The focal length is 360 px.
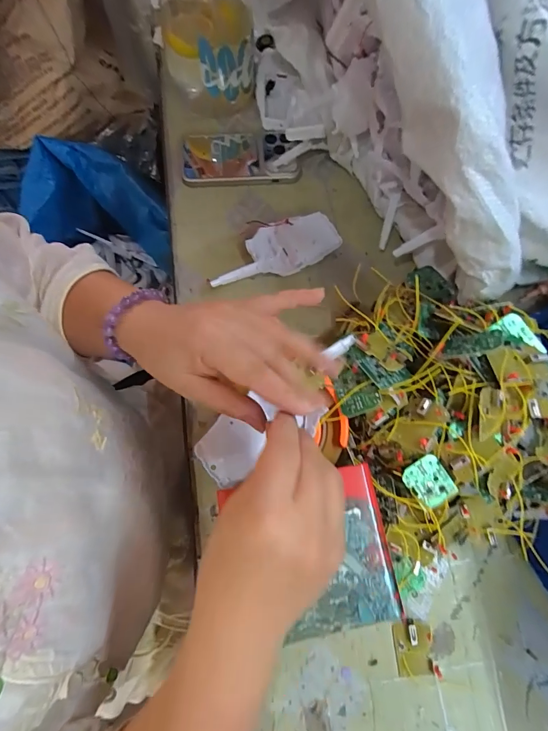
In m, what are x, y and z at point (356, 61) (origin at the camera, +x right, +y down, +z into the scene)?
(0.082, -0.302, 0.376)

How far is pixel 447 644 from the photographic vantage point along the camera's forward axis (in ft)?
1.043

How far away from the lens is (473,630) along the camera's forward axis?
0.325 meters

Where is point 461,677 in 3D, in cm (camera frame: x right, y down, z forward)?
(16.5, 27.7, 30.9)

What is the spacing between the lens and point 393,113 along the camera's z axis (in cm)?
36.8

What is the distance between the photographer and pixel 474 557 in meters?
0.343

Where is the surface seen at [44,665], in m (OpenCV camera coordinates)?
(-0.127, 0.166, 0.192)

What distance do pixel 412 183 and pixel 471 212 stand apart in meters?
0.179

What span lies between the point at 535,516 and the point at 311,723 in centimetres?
27.3

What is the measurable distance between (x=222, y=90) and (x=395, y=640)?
0.643 m

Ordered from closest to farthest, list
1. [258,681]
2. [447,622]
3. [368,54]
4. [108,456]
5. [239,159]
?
[258,681] < [108,456] < [447,622] < [368,54] < [239,159]

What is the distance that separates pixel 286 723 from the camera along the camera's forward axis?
0.959 ft

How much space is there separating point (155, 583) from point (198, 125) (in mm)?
553

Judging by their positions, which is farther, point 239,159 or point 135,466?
point 239,159

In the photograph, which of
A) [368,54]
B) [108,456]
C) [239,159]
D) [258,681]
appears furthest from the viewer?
[239,159]

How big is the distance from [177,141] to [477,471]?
52.8 centimetres

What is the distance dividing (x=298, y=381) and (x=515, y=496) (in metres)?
0.241

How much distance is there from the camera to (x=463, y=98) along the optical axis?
20.4 centimetres

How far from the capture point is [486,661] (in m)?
0.317

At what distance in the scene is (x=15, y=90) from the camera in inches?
28.73

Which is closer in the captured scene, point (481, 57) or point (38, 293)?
point (481, 57)

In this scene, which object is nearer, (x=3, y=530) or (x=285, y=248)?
(x=3, y=530)

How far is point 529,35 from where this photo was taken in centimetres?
21.0
